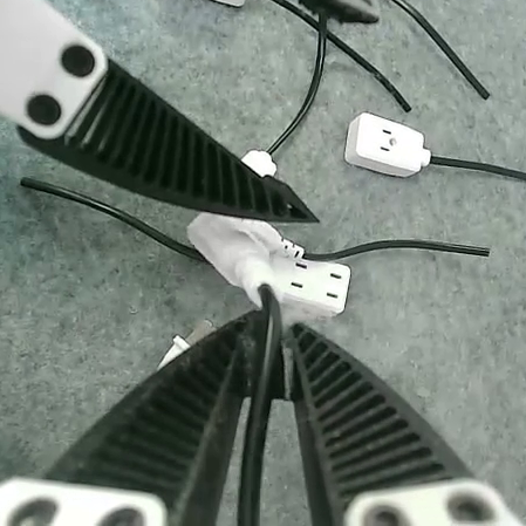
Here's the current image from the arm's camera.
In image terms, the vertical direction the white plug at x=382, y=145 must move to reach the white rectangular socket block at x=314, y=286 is down.
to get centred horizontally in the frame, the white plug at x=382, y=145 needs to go left.
